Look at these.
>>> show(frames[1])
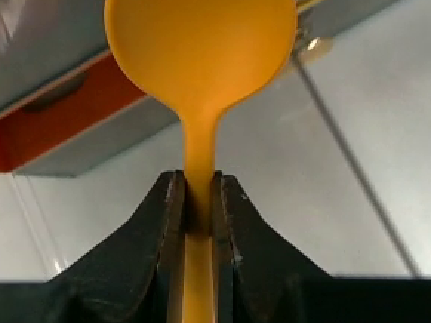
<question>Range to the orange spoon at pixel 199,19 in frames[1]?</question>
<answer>0.120 m</answer>
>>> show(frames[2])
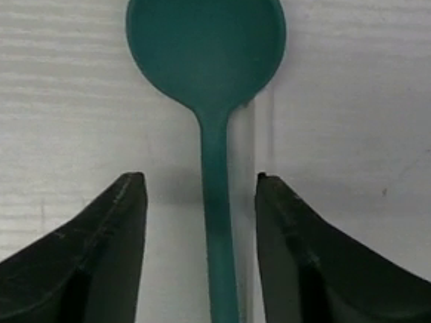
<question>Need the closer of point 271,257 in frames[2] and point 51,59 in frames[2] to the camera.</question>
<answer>point 271,257 in frames[2]</answer>
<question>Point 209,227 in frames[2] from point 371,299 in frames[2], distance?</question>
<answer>0.102 m</answer>
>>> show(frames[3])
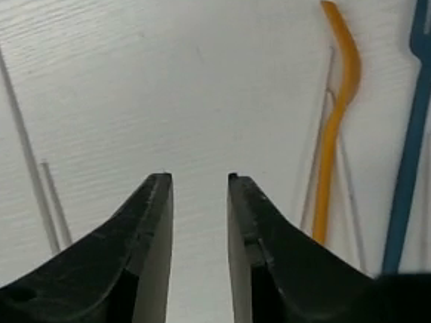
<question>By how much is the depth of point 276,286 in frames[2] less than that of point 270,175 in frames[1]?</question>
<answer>0.248 m</answer>
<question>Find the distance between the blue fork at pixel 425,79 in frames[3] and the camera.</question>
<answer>0.263 m</answer>
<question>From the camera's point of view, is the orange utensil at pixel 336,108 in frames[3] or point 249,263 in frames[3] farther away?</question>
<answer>the orange utensil at pixel 336,108 in frames[3]</answer>
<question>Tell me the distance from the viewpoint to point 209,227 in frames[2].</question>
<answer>0.172 m</answer>
